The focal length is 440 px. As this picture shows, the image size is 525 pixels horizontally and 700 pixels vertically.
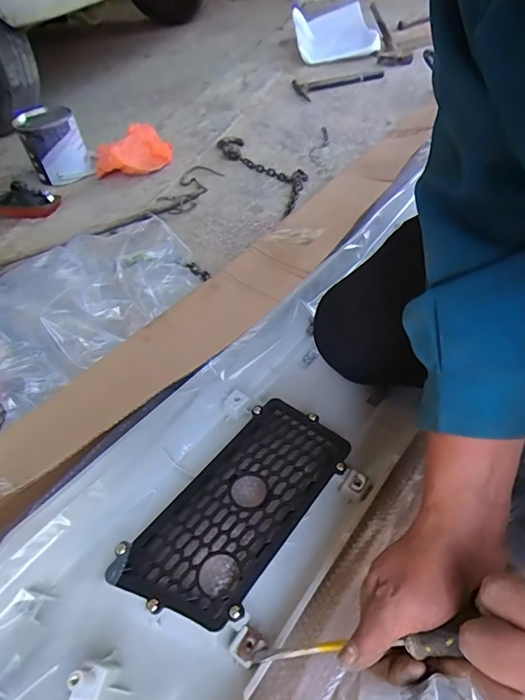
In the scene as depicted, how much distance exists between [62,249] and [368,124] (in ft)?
3.113

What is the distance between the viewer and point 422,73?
4.733 feet

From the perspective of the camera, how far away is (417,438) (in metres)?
0.527

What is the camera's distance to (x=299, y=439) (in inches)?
20.73

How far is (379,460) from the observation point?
52.4cm

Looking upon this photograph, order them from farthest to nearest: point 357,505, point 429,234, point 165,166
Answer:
point 165,166, point 357,505, point 429,234

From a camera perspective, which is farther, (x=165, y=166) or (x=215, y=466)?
(x=165, y=166)

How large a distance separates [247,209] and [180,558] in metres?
0.792

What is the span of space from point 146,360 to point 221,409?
11.8 cm

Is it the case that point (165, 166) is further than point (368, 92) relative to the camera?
No

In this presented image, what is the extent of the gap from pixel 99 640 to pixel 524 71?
531mm

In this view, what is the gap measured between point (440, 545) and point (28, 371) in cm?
61.7

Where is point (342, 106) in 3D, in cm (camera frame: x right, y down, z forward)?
(24.6, -75.3, 134.9)

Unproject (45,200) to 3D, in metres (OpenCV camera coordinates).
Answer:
(-0.534, -0.367, 1.074)

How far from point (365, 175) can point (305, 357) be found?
0.397 m

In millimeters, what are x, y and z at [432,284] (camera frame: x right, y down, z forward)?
(135, -52, 347)

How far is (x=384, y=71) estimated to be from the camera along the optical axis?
1492 mm

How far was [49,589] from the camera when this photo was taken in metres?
0.428

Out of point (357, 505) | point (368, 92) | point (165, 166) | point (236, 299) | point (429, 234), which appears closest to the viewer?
point (429, 234)

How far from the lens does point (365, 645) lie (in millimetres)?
312

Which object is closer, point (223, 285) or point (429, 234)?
point (429, 234)

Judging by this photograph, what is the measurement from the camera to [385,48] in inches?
61.64

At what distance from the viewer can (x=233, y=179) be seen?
1120 mm
